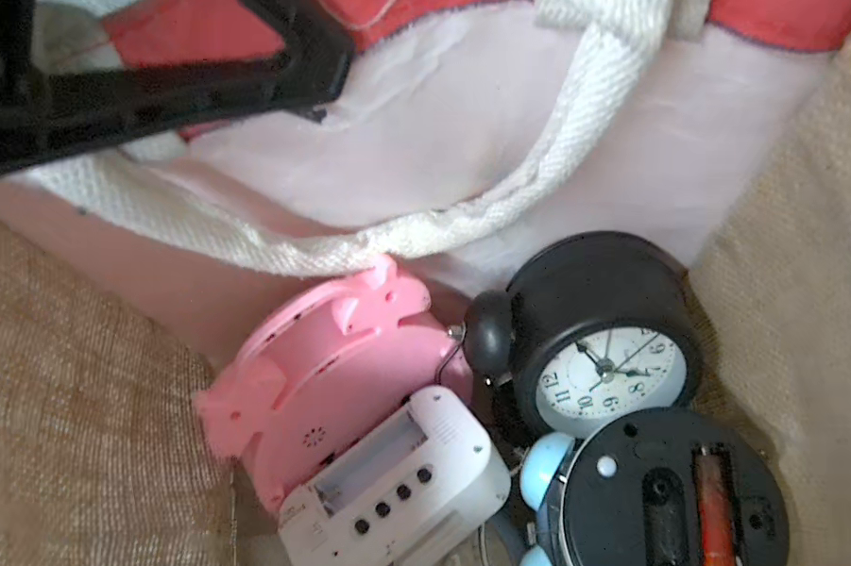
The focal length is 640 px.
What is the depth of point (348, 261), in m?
0.230
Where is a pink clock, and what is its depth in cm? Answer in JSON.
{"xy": [352, 345], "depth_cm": 24.2}
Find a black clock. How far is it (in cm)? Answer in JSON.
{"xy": [585, 330], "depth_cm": 25.3}
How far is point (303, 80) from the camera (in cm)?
14.4
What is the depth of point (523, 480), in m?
0.270
